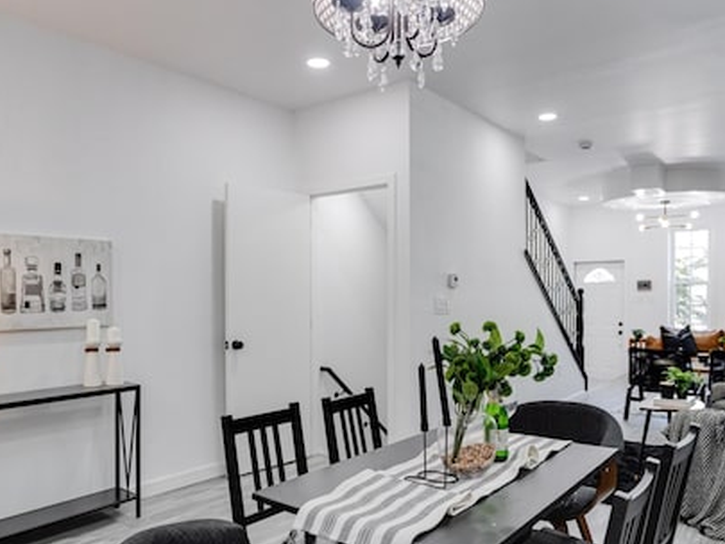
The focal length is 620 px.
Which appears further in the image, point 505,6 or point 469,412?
point 505,6

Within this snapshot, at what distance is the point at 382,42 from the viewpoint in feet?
7.27

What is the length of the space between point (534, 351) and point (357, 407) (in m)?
0.88

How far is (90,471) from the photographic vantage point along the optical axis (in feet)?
12.5

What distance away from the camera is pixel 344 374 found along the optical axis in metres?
5.63

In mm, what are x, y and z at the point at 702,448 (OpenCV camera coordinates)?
(1984, 1029, 3673)

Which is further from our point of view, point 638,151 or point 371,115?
point 638,151

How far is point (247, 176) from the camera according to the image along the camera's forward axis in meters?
4.81

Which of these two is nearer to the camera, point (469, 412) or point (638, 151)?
point (469, 412)

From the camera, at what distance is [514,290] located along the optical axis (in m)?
6.10

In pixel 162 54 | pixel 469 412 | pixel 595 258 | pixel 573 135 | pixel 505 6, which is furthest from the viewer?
pixel 595 258

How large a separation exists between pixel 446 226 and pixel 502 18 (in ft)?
5.91

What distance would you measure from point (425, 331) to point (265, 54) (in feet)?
7.37

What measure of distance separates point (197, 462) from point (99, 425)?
0.81 meters

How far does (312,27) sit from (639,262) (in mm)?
8373

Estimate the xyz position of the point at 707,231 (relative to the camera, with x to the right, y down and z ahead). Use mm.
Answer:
(5335, -624, 9701)

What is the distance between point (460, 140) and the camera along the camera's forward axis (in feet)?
17.0

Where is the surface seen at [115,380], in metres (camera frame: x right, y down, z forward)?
(-1.47, 0.65, 3.69)

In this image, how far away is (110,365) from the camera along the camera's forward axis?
3.71 meters

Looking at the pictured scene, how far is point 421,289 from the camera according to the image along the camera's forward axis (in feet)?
15.1

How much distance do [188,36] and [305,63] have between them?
2.60 feet

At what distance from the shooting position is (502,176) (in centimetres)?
588

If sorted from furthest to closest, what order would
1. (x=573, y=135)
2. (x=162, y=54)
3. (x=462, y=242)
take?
(x=573, y=135)
(x=462, y=242)
(x=162, y=54)
